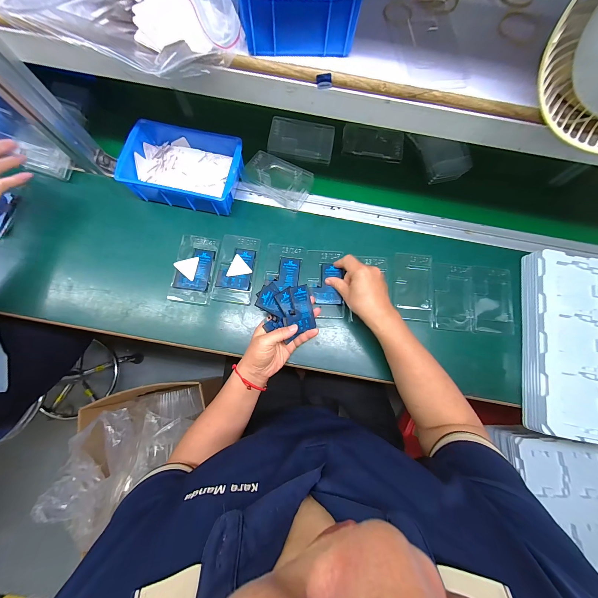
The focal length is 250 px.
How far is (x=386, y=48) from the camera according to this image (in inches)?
12.31

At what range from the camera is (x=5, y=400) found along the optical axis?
56.4cm

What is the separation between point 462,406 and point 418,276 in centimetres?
23.1

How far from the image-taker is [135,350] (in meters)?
1.127

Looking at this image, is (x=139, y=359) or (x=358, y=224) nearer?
(x=358, y=224)

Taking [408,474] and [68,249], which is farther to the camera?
[68,249]

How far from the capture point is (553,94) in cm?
28.2

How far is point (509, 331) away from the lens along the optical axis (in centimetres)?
47.8

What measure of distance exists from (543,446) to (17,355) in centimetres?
119.9

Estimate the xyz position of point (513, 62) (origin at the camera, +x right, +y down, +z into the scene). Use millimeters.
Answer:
(261, -287, 308)

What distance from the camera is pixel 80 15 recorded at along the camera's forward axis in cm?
27.0

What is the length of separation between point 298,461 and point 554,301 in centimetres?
51.3

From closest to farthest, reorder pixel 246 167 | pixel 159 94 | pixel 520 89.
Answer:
pixel 520 89, pixel 246 167, pixel 159 94

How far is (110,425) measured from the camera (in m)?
0.553

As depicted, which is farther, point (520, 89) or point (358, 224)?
point (358, 224)

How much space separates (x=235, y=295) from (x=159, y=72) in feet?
1.009

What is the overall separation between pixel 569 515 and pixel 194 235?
0.971 meters

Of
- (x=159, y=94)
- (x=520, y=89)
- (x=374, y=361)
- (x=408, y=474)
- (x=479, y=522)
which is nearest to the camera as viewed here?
(x=479, y=522)

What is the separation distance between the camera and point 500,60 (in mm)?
311

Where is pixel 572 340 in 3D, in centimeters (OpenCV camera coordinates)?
(47.2, 7.2, 43.9)

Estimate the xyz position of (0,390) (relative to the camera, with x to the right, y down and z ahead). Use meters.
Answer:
(-0.641, 0.196, 0.542)

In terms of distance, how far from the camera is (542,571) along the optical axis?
172 millimetres

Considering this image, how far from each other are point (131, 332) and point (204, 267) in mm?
171
